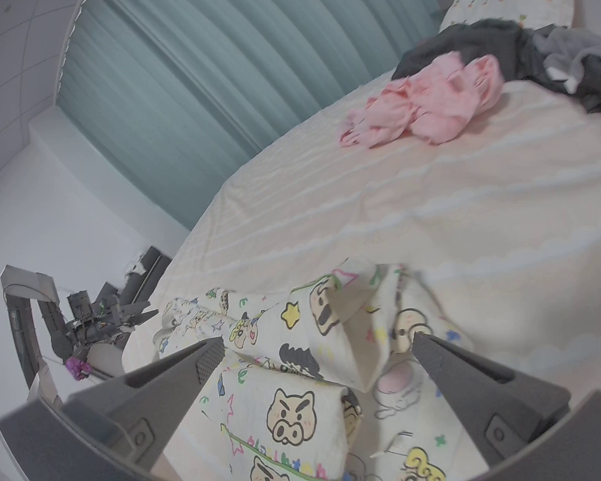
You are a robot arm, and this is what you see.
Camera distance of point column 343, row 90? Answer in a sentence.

Looking through the camera, point column 343, row 90 is about 43.5 inches away.

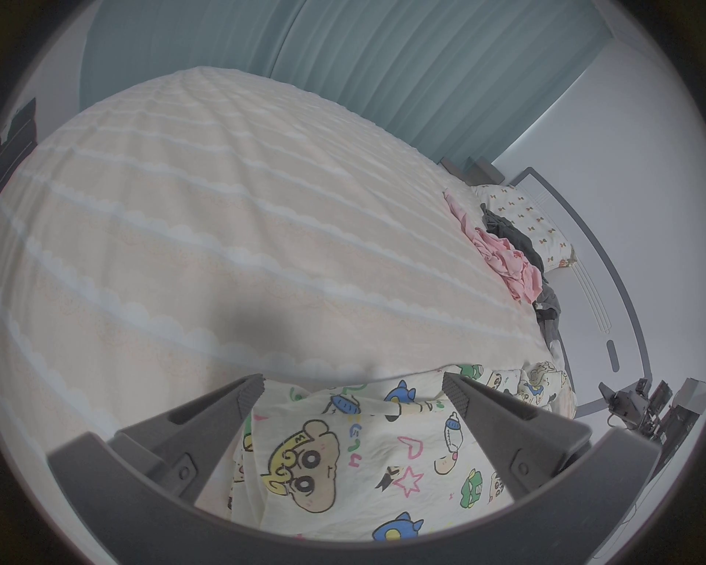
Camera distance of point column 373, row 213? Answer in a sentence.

Looking through the camera, point column 373, row 213 is about 11.3 inches away.

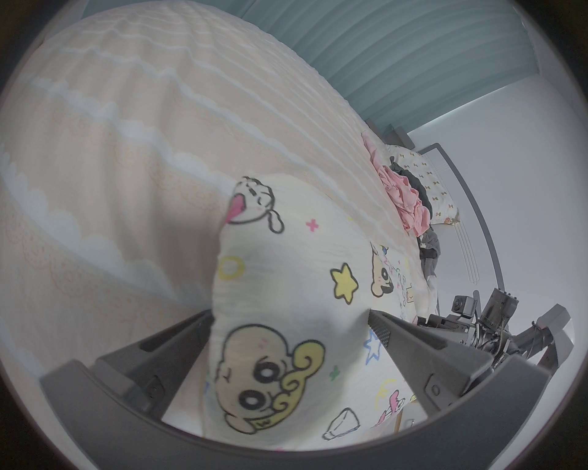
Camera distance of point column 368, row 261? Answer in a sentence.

Looking through the camera, point column 368, row 261 is about 4.0 inches away.

